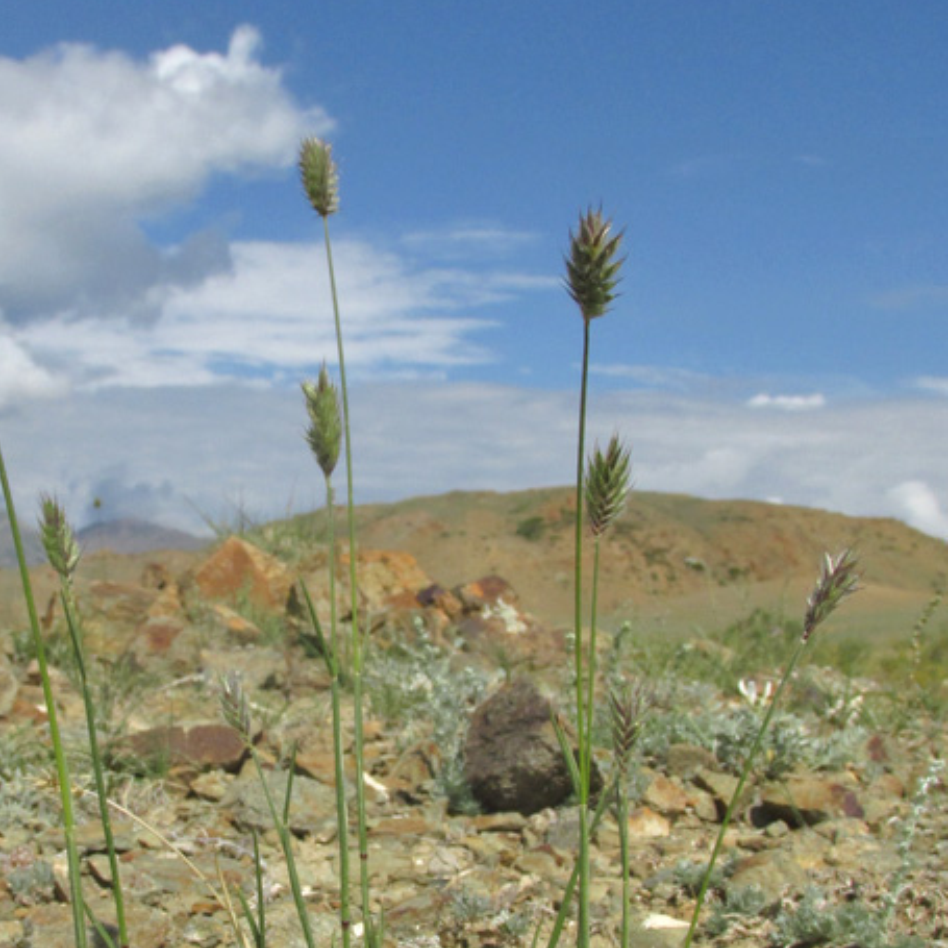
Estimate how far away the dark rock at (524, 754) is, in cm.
86.7
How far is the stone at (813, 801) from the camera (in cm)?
84.4
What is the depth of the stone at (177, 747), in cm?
95.8
